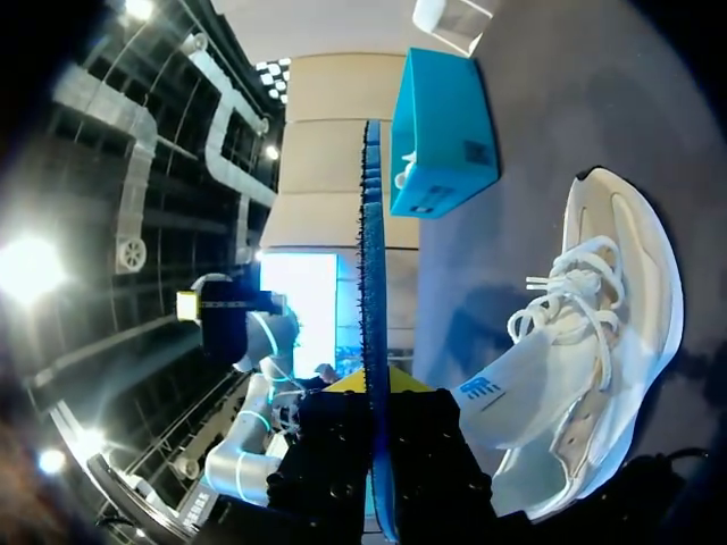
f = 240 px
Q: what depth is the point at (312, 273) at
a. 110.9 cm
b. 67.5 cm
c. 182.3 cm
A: c
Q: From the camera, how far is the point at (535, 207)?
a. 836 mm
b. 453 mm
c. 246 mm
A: c
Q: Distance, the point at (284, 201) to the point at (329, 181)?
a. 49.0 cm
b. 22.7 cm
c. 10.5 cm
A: a
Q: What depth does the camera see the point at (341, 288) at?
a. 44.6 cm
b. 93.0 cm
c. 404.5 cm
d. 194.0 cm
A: d
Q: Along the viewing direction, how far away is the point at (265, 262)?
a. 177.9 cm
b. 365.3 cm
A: a
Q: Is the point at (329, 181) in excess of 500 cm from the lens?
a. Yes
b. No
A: b
